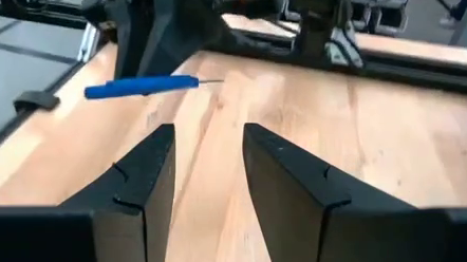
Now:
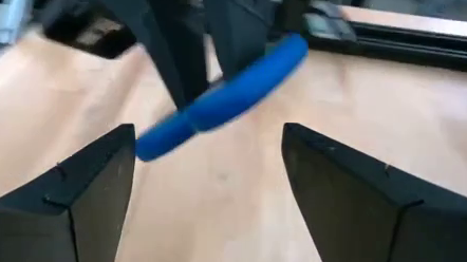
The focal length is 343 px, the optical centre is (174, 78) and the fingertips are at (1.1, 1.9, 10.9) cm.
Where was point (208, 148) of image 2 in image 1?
[236, 150]
